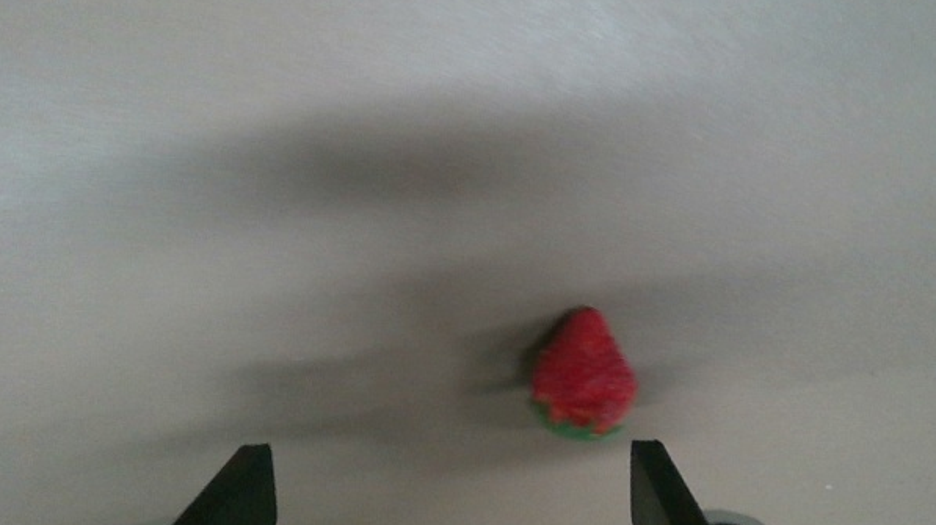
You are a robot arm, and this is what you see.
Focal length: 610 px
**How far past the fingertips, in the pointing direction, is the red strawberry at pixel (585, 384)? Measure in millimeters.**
About 12 mm.

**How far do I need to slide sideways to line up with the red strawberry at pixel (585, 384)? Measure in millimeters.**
37 mm right.

